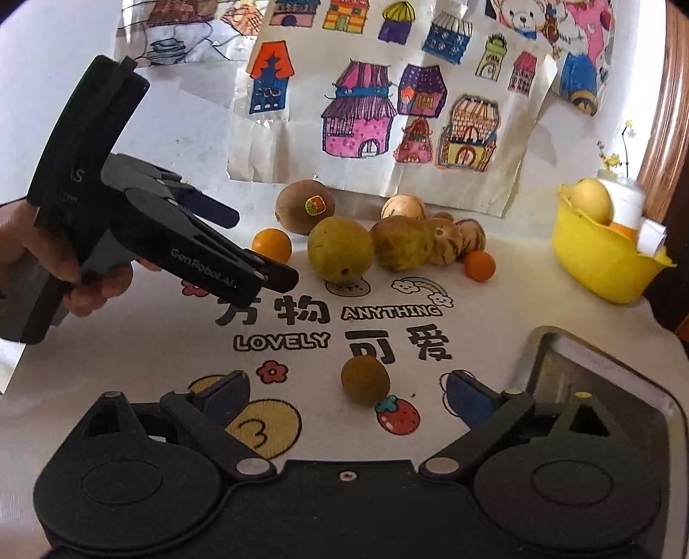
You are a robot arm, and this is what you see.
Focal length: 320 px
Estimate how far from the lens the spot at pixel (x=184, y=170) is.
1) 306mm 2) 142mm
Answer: 1)
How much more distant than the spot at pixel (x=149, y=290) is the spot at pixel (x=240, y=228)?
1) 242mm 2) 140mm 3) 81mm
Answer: 3)
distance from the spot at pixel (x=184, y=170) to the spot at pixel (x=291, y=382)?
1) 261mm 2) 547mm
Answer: 1)
